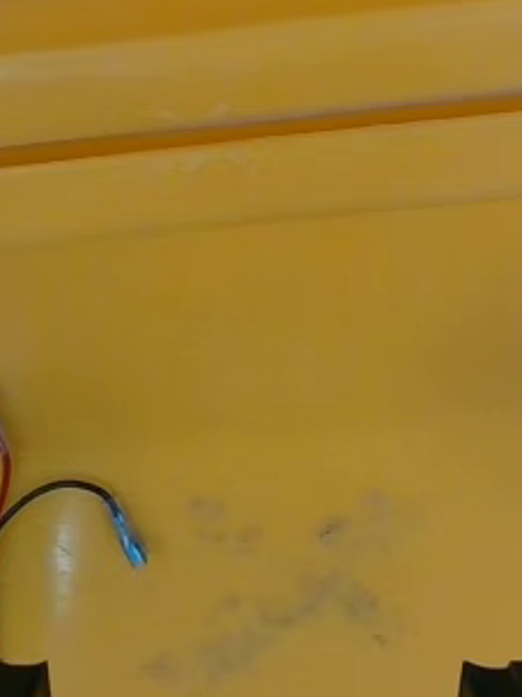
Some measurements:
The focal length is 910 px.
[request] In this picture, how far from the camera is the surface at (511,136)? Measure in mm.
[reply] Approx. 145 mm
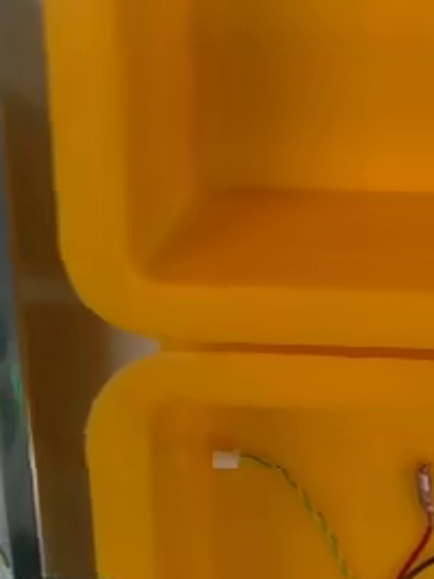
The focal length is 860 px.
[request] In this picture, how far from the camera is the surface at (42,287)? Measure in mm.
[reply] Approx. 294 mm
